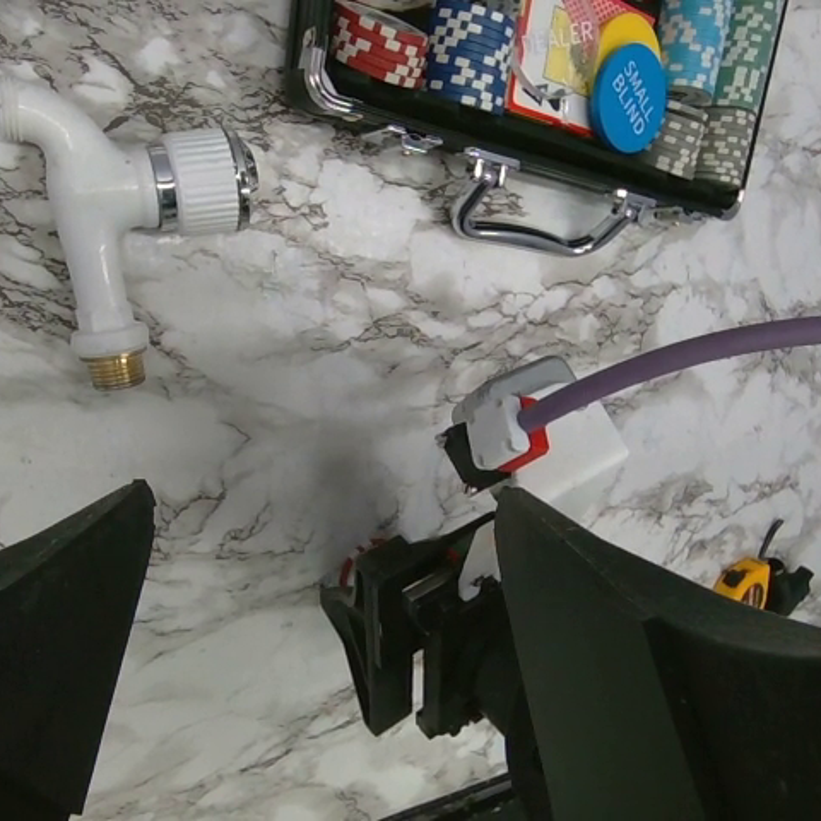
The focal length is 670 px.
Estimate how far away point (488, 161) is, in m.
0.302
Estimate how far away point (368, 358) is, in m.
0.334
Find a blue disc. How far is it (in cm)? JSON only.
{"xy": [630, 84], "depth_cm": 32.6}
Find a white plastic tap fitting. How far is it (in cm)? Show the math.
Position in the image: (189, 183)
Opposite edges: (61, 234), (255, 172)
Size in the image = √((255 - 61)² + (234 - 172)²) = 204 px
Actual size ≈ 7.2 cm
Distance from the camera = focal length × actual size / size in the image = 670 × 7.2 / 204 = 23.6 cm
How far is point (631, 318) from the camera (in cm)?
43.2
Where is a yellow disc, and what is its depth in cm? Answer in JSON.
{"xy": [626, 29], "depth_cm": 32.5}
